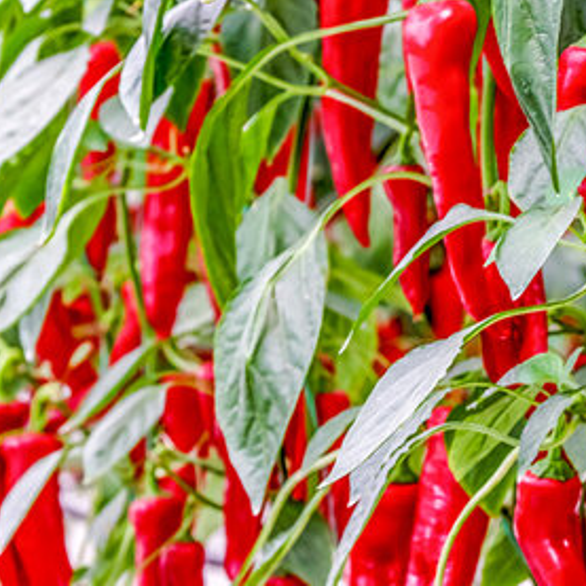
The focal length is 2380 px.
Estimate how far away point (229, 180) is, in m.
1.255
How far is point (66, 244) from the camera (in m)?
1.418
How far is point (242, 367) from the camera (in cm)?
115.8
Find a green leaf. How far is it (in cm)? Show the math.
Pixel: (267, 358)
Edge pixels: (252, 508), (316, 229)
Apparent size = √((316 - 252)² + (508 - 229)²) = 286 px
Physical size ≈ 14.0 cm
Distance = focal length × physical size / apparent size = 2380 × 14.0 / 286 = 116.5 cm
